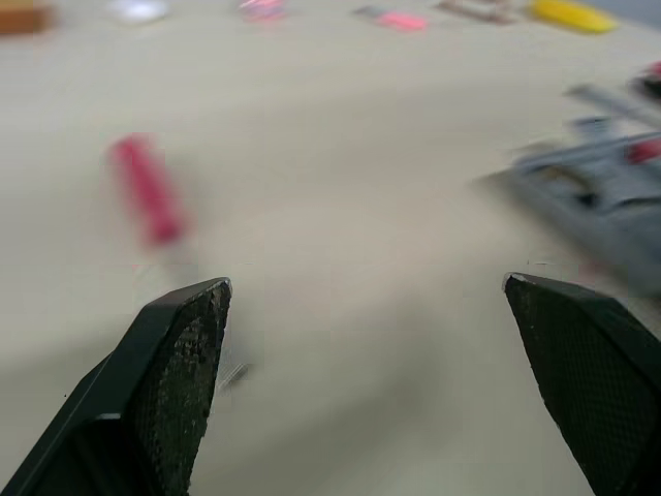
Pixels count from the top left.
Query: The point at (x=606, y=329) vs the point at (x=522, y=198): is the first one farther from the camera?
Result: No.
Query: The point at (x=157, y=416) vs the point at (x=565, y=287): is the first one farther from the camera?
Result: No.
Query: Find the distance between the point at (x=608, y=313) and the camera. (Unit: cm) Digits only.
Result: 7.1
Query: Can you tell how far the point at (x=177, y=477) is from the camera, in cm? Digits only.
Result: 6.7
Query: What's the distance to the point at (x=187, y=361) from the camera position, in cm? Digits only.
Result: 7.3
